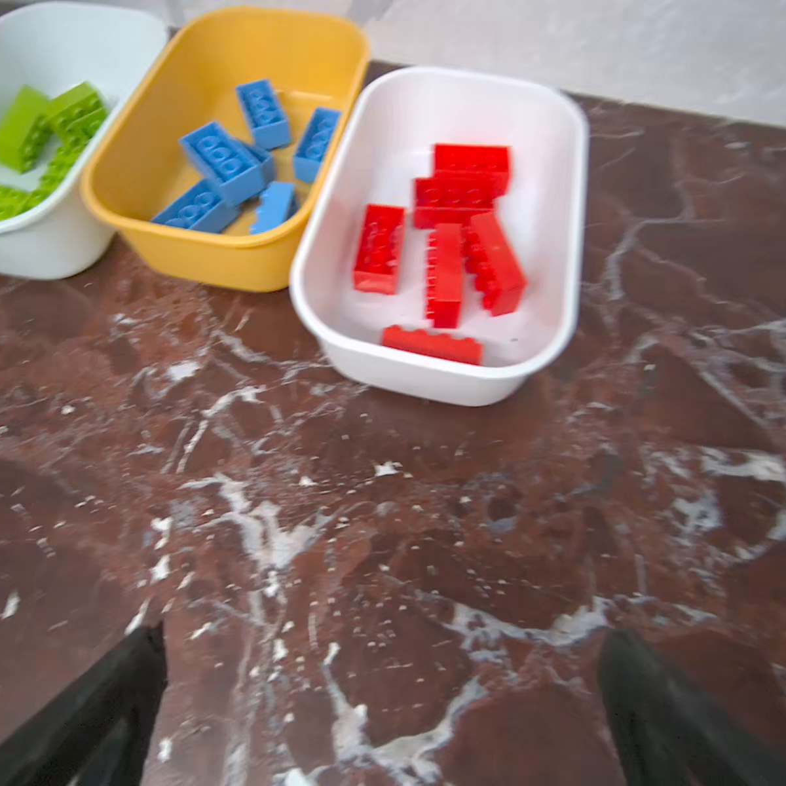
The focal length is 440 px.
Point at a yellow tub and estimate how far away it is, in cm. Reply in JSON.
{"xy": [302, 50], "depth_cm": 39.8}
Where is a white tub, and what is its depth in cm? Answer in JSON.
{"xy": [420, 107], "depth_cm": 35.7}
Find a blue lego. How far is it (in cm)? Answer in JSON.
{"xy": [259, 102], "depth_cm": 39.3}
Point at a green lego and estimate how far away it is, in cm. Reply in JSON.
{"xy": [23, 132], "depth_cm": 37.6}
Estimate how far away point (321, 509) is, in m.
0.27
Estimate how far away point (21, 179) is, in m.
0.39
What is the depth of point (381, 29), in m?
0.46
